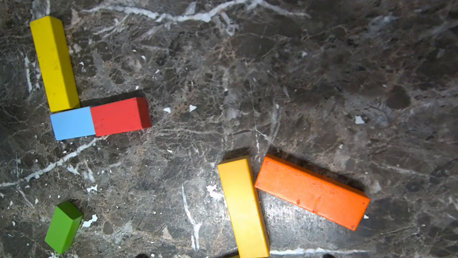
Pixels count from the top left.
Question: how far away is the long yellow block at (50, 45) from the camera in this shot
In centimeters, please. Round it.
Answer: roughly 22 centimeters

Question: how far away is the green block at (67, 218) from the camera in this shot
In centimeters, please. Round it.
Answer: roughly 25 centimeters

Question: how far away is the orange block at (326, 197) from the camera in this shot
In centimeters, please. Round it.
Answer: roughly 17 centimeters

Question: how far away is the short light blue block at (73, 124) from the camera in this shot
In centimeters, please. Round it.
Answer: roughly 22 centimeters

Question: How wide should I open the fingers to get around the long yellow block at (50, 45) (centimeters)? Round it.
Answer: roughly 3 centimeters

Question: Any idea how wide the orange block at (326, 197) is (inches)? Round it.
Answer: roughly 1 inch

